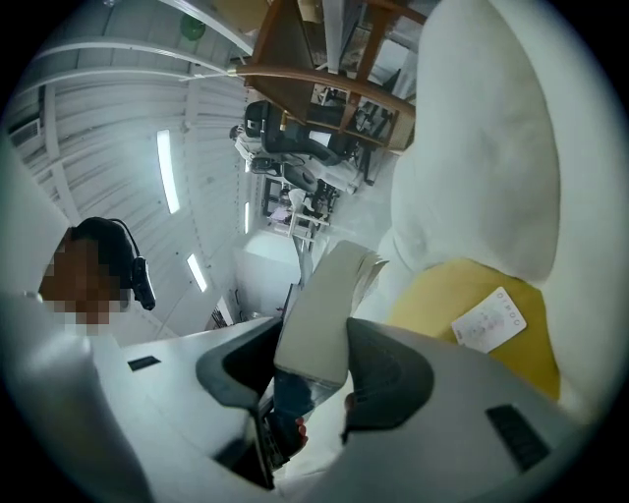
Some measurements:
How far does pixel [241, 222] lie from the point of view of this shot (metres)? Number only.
5.254
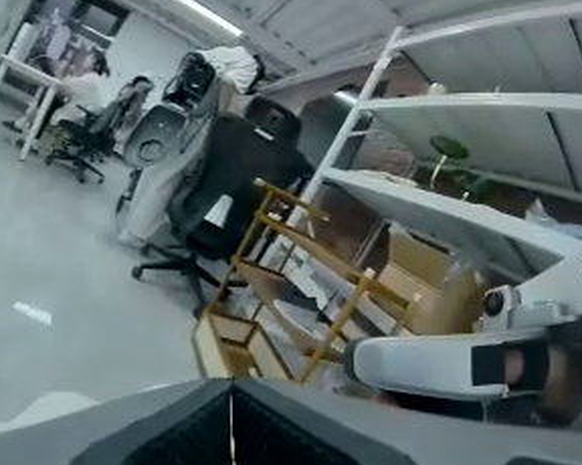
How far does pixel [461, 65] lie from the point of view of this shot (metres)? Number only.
1.474
